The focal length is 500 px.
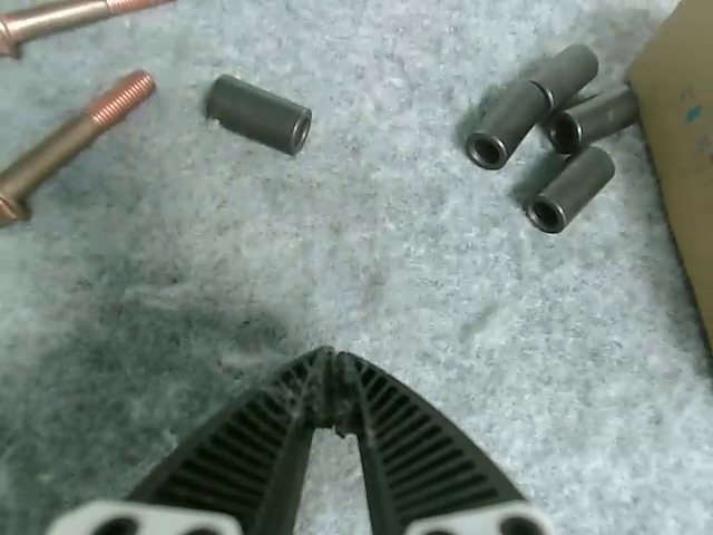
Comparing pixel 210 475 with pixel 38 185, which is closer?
pixel 210 475

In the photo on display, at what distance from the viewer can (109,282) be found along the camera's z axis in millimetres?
159

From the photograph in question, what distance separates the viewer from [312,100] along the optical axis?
0.198 m

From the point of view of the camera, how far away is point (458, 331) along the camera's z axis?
16.8 cm

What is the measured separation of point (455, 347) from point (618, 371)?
0.057 meters

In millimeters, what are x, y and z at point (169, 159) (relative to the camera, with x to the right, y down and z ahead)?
(-70, -38, 178)

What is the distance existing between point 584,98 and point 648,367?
0.115 m

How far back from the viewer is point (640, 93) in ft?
0.713

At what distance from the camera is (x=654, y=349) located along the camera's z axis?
6.97 inches

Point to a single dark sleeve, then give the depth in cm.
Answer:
(259, 115), 17.6 cm

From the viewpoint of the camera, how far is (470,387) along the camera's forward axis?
0.531 ft

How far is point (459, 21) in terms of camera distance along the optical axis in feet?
0.743

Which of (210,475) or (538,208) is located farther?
(538,208)

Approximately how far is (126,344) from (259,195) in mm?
65

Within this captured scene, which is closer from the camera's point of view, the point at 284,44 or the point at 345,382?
the point at 345,382

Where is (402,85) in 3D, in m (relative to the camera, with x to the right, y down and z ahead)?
(0.014, -0.075, 0.207)

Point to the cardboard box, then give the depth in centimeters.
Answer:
(682,133), 19.3 centimeters

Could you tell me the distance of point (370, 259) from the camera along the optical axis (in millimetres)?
174

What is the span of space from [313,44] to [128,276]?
12.0 cm
